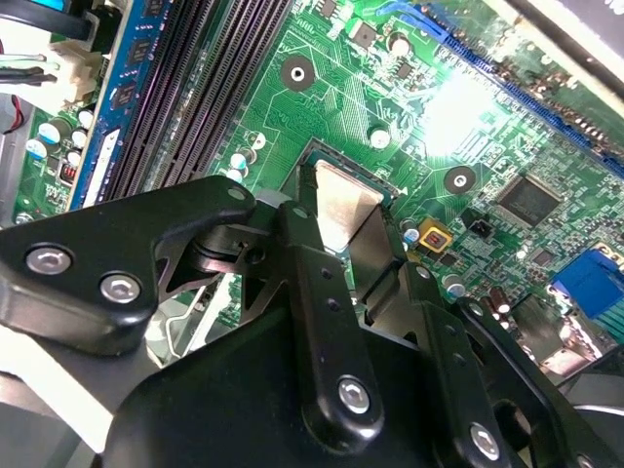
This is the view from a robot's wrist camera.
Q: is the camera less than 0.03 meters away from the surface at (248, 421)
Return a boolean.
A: False
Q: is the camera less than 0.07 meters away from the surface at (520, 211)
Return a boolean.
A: False
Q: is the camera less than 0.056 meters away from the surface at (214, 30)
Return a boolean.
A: False
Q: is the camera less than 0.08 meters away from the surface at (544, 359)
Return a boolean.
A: False
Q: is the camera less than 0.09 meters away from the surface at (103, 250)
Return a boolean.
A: True
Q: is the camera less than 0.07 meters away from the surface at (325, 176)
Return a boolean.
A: False
